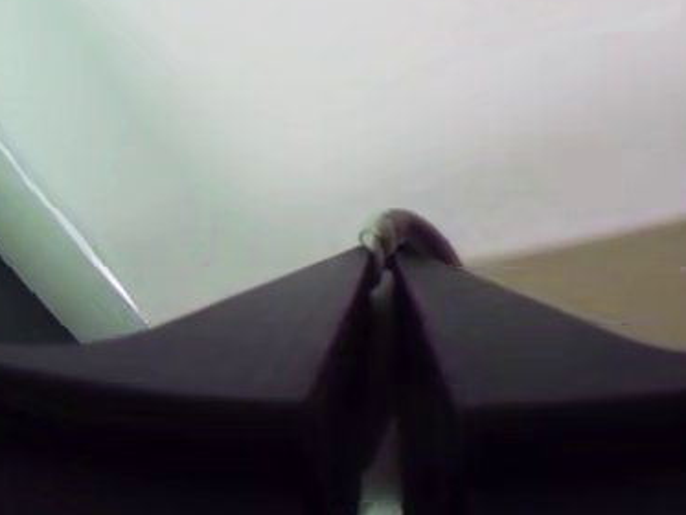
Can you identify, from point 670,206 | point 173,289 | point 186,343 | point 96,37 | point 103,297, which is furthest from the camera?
point 103,297

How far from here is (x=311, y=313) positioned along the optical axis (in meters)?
0.07

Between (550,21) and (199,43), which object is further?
(199,43)

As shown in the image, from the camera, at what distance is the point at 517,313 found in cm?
6.9

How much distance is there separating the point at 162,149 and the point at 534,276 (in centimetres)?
57.2

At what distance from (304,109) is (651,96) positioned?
1.310 ft

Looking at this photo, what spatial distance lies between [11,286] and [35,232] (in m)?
0.41

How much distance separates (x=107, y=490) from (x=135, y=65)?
875 mm

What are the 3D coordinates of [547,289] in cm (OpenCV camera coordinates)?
(21.5, 4.1, 65.5)

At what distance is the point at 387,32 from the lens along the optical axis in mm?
615

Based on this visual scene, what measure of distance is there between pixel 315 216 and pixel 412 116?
242 millimetres

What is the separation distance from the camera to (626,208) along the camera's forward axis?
0.64 metres

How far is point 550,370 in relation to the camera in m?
0.05

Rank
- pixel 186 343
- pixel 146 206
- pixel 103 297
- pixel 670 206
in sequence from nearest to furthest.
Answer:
pixel 186 343 → pixel 670 206 → pixel 146 206 → pixel 103 297

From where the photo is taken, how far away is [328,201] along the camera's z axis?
0.83 metres

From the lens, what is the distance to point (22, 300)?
1.74 m

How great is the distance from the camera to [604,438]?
0.131ft

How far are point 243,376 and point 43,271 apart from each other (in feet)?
5.63

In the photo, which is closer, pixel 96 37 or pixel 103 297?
pixel 96 37

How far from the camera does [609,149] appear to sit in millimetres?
597

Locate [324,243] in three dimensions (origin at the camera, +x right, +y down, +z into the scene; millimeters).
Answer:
(-26, -19, 903)

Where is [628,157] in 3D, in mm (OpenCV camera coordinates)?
(290, -92, 593)

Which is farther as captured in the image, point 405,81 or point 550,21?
point 405,81
